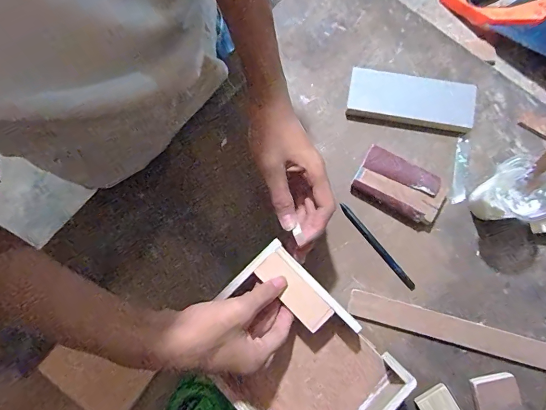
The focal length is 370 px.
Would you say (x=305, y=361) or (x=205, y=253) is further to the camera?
(x=205, y=253)

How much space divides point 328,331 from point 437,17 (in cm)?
53.1

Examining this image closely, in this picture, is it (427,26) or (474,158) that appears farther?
(427,26)

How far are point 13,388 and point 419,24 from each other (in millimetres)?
727

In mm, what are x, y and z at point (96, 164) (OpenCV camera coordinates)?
(-205, -47, 444)

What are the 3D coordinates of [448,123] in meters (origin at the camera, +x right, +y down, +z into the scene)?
(0.240, -0.111, 0.489)

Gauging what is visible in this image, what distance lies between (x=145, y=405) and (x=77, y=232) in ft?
0.737

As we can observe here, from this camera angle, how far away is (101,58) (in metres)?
0.280

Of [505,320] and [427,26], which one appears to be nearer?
[505,320]

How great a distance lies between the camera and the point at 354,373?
39.7 centimetres

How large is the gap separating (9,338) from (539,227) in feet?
2.190

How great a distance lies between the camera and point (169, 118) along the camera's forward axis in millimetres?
471

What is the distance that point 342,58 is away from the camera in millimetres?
527

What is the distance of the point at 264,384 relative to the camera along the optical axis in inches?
15.69

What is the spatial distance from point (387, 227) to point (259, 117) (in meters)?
0.232

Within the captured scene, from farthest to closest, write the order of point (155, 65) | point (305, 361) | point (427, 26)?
1. point (427, 26)
2. point (305, 361)
3. point (155, 65)

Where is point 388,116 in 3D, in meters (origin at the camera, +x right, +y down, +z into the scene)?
(0.161, -0.122, 0.500)

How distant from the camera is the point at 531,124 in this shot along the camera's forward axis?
1.589ft

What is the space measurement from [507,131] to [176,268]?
1.587 feet

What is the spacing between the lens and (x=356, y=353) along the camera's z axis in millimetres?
399

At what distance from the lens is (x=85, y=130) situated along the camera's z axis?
0.383 metres

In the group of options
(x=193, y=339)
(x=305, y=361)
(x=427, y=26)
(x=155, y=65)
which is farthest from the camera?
(x=427, y=26)

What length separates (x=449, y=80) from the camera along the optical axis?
1.649 feet
